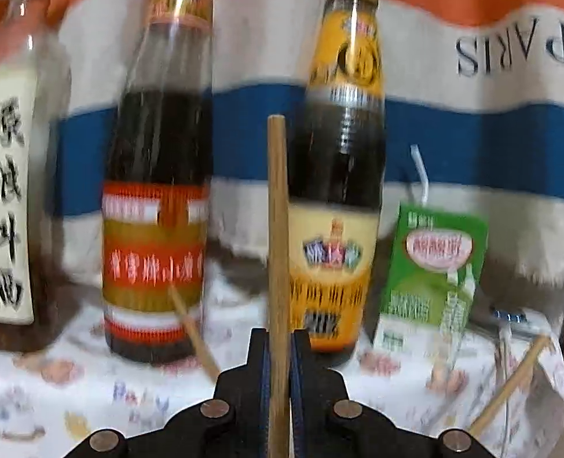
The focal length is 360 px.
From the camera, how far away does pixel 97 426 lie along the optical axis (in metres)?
0.148

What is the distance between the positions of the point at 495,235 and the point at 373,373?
5.47 inches

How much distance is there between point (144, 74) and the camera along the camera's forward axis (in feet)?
0.551

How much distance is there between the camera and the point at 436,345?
221 millimetres

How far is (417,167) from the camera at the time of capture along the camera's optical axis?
9.45 inches

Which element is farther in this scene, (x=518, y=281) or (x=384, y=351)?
(x=518, y=281)

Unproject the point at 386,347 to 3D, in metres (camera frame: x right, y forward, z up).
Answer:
(0.076, 0.239, -0.085)

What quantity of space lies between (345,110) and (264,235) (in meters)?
0.091

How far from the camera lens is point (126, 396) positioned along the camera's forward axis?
0.502 feet

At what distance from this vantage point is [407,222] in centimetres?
22.8

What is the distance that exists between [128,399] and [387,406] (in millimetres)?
155

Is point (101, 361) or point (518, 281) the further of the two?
point (518, 281)

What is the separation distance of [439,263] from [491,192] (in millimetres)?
84

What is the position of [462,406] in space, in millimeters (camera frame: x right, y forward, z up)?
(145, 231, -139)

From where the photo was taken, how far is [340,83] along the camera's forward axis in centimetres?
18.2

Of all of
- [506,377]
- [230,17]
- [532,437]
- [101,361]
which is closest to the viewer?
[101,361]

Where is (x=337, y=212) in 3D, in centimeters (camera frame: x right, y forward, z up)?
(3.0, 18.7, 0.9)

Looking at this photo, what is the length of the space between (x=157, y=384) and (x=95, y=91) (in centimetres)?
16.8

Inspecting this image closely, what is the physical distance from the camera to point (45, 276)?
0.584ft

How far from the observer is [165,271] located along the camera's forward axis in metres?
0.175

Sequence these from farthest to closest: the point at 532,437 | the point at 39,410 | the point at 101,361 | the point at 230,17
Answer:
the point at 532,437 → the point at 230,17 → the point at 101,361 → the point at 39,410

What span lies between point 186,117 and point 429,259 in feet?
0.574
